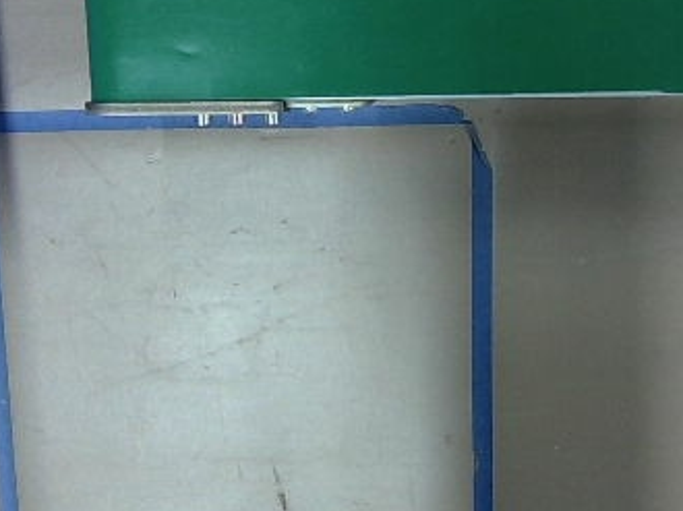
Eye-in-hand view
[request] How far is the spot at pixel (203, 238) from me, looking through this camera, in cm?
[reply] About 47.3 cm.
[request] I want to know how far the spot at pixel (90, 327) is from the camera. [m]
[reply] 0.485 m.
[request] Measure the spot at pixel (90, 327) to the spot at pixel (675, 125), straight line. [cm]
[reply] Approximately 30.1 cm.
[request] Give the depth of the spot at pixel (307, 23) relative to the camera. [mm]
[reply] About 379 mm from the camera.
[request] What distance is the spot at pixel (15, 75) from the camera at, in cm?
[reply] About 46.3 cm.
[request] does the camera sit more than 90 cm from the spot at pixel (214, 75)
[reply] No
